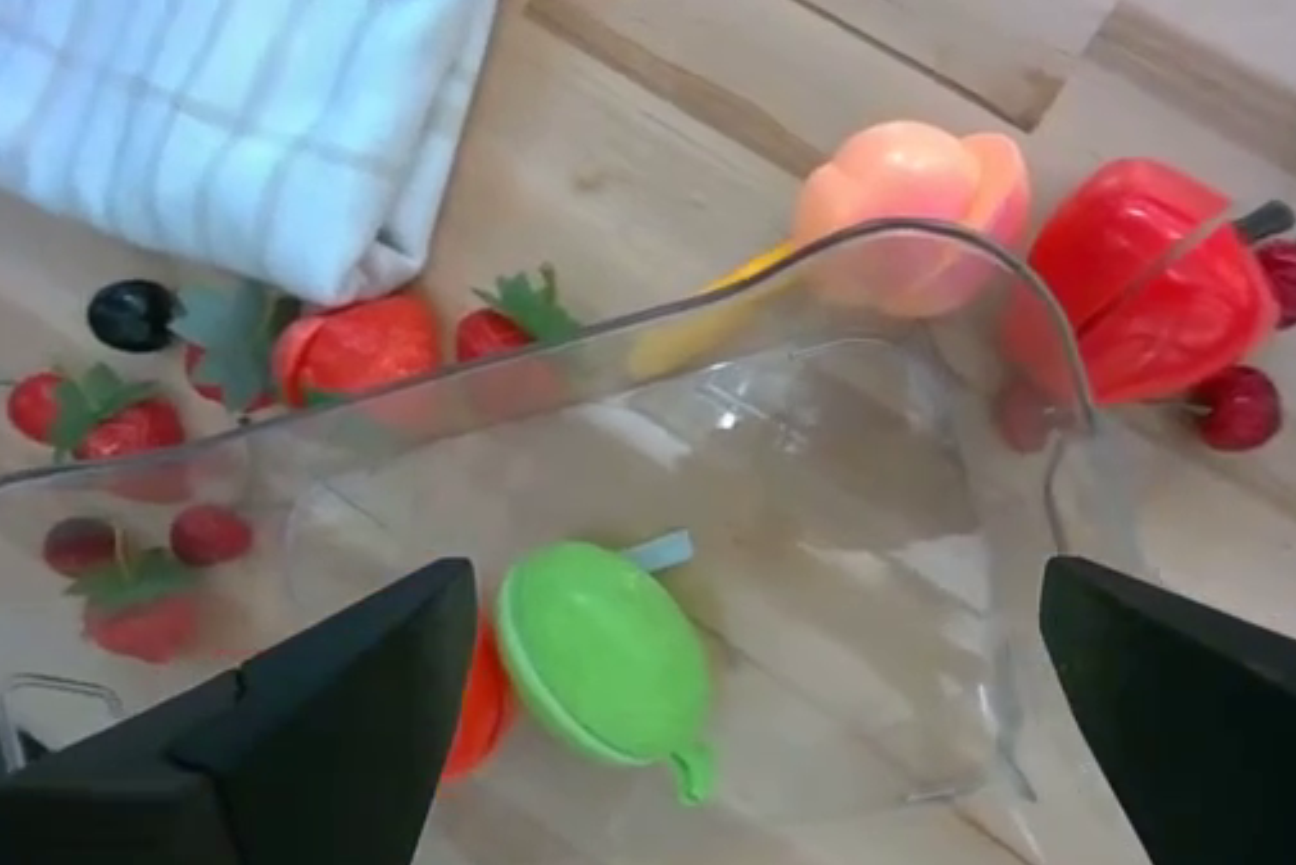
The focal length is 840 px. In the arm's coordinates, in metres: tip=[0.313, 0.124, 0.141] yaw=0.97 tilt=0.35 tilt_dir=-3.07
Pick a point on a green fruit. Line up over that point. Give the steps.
Green fruit: pixel (601, 663)
Where the gripper would land: (849, 467)
Offset right in the picture ≈ -0.064 m
Offset up in the picture ≈ -0.051 m
Picture right, in the arm's axes = (cos(yaw), sin(yaw)) = (cos(0.97), sin(0.97)) = (0.565, 0.825)
Picture up, in the arm's axes = (-sin(yaw), cos(yaw)) = (-0.825, 0.565)
Move = offset right · picture right + offset up · picture up = -0.064 · (0.565, 0.825) + (-0.051) · (-0.825, 0.565) = (0.006, -0.082) m
New position = tip + move = (0.313, 0.124) + (0.006, -0.082) = (0.319, 0.042) m
Distance to move = √(0.006² + (-0.082)²) = 0.082 m
Lined up before the move (within 0.02 m)? 0.082 ≥ 0.02, so no
